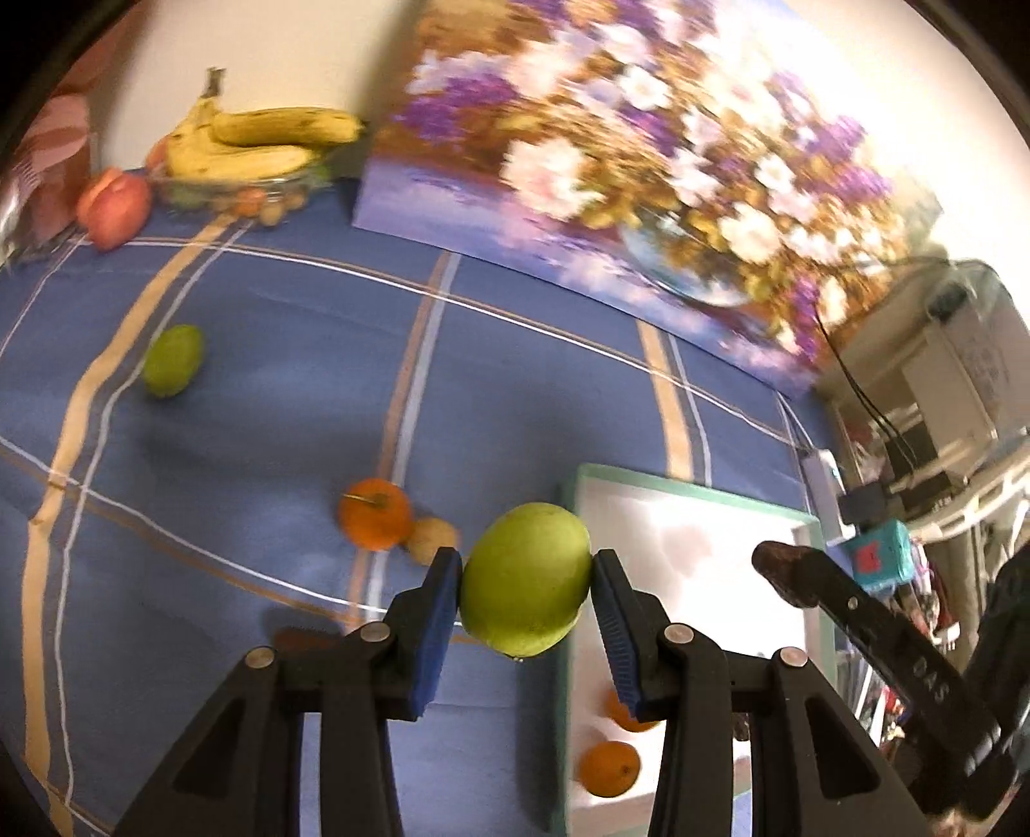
Tell me the width of the smooth round green fruit in the real world. Roughly is fine.
4 cm.

What's the z-distance of the blue plaid tablecloth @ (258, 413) from the camera? Roughly is fine.
19 cm.

What's nearer the camera in this picture, the smooth round green fruit or the white square tray?
The smooth round green fruit.

